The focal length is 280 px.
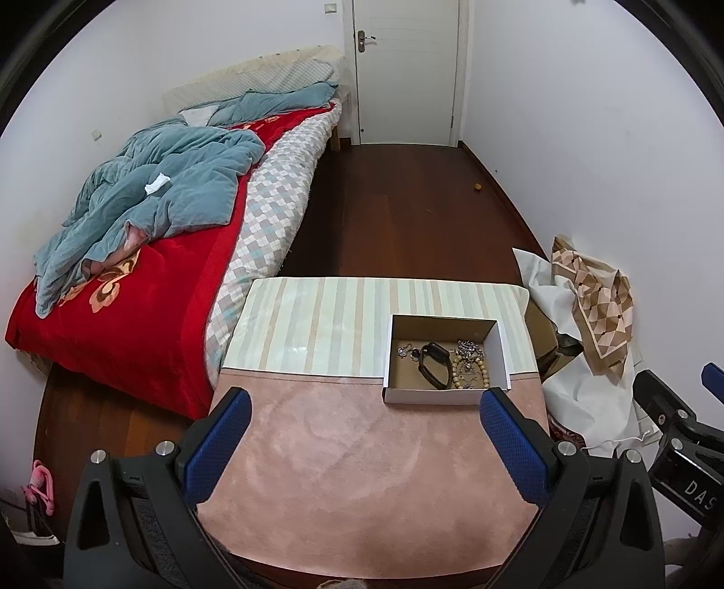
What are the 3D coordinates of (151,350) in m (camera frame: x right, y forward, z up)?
(-0.426, 0.433, -0.086)

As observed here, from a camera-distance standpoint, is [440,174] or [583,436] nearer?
[583,436]

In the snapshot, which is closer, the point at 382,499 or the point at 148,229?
the point at 382,499

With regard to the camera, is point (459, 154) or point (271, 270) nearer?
point (271, 270)

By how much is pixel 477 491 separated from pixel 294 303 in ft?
1.511

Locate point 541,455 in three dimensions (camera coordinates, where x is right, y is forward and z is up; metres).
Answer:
(0.056, 0.066, -0.047)

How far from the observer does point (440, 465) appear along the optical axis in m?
0.346

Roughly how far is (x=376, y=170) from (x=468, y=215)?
0.751m

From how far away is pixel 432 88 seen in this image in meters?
1.643

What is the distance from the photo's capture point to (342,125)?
194.5cm

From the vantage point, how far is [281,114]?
4.383 ft

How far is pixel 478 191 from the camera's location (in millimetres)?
1600

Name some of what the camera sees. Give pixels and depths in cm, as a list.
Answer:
- cardboard box (432, 397): 36.9 cm

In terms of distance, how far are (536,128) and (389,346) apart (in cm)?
135.0

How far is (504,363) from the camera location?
0.365m

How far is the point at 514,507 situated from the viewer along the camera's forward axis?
0.948ft

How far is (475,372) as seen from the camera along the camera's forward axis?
1.413ft

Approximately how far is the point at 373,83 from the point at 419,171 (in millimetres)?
855
